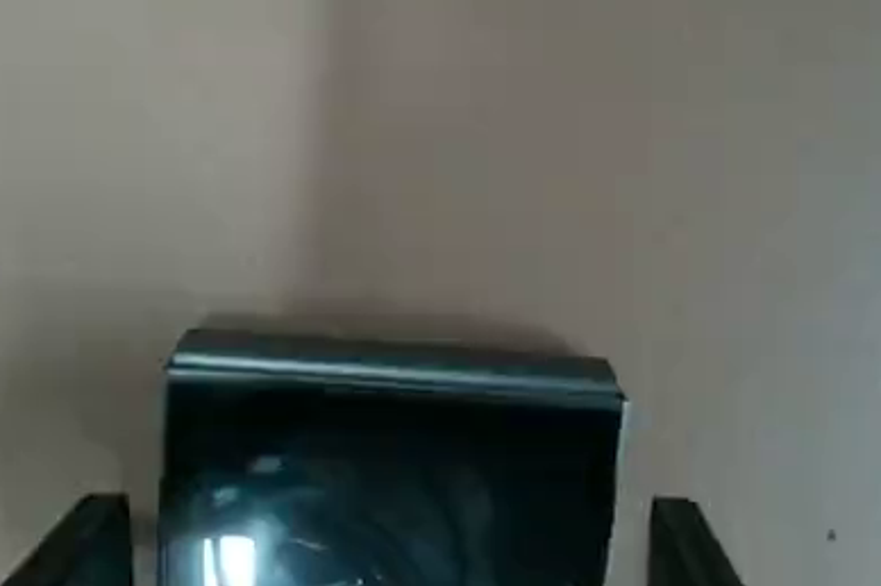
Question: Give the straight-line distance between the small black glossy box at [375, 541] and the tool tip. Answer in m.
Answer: 0.024 m

